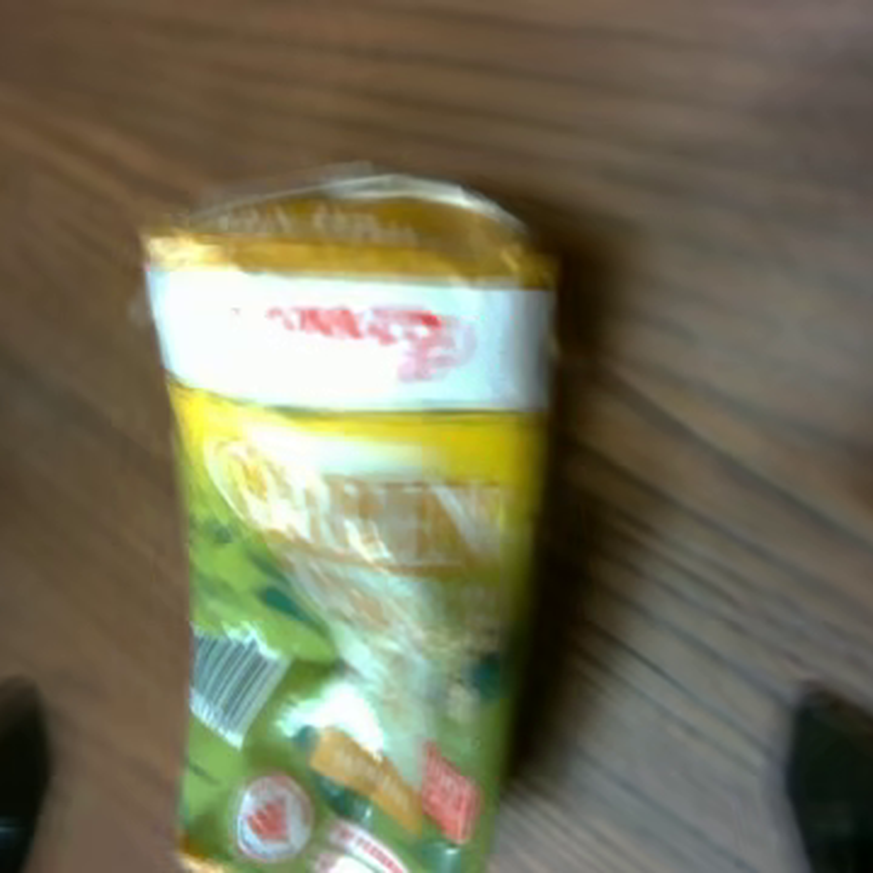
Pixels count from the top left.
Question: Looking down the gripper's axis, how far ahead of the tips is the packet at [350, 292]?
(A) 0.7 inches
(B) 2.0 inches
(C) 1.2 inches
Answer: (C)

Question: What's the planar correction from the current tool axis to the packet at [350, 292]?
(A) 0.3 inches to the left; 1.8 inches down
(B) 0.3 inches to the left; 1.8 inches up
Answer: (B)

